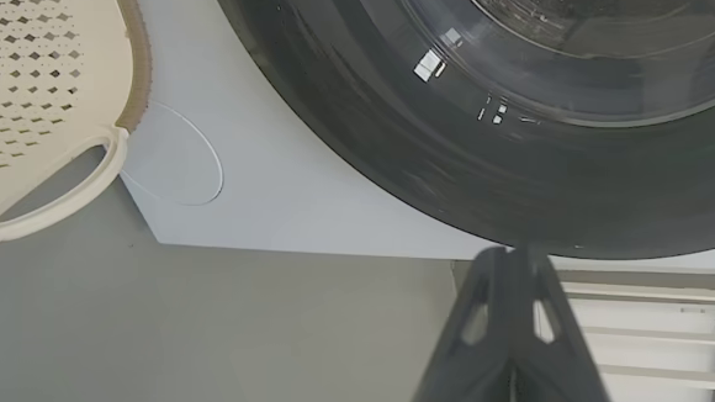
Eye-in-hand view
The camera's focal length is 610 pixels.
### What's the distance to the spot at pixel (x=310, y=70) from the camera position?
About 392 millimeters from the camera.

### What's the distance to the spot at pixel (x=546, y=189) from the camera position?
About 388 millimeters from the camera.

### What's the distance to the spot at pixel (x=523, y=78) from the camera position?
About 390 millimeters from the camera.

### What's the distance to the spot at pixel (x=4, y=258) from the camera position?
About 519 millimeters from the camera.

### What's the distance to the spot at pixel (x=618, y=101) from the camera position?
About 366 millimeters from the camera.

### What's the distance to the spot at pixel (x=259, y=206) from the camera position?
About 554 millimeters from the camera.

